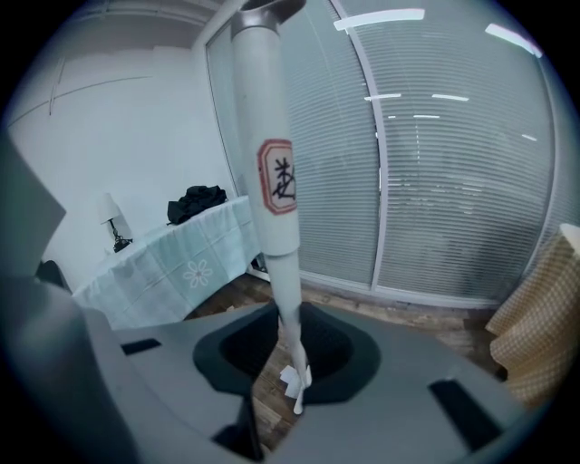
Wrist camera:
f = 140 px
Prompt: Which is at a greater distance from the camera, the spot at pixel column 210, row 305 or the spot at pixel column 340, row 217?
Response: the spot at pixel column 210, row 305

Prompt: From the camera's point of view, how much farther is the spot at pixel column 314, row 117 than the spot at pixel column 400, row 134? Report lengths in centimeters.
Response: 14.9 cm

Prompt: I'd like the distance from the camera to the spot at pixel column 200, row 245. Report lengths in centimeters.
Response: 63.7 cm

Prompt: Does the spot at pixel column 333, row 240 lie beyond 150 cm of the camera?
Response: no

